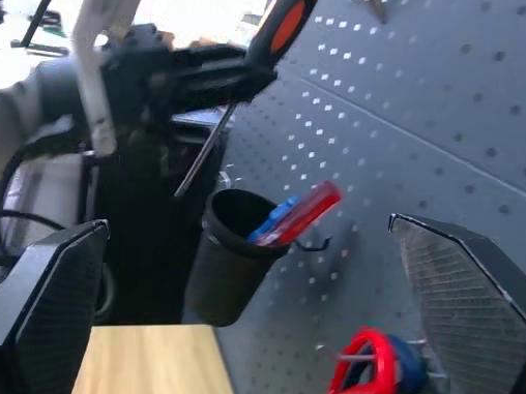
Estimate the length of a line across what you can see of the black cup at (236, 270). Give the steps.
True span ~ 13.4 cm
Endpoints: (223, 326), (255, 194)
Span in the image = sqrt((255 - 223)**2 + (326 - 194)**2) = 136 px
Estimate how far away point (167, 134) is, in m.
0.236
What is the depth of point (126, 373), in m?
0.517
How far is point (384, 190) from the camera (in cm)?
29.5
